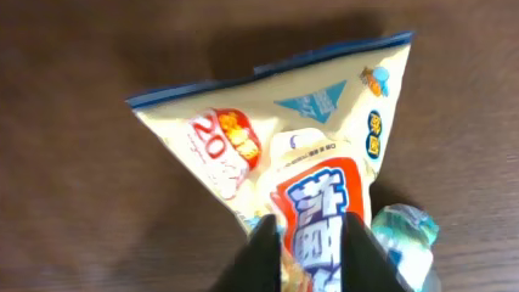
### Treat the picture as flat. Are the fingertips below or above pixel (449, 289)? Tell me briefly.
The fingertips appear above pixel (449, 289) in the picture.

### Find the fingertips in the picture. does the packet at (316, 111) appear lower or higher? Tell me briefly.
The packet at (316, 111) is higher in the picture.

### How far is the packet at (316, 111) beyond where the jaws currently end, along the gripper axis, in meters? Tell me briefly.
The approach-axis offset between the TCP and the packet at (316, 111) is 0.060 m.

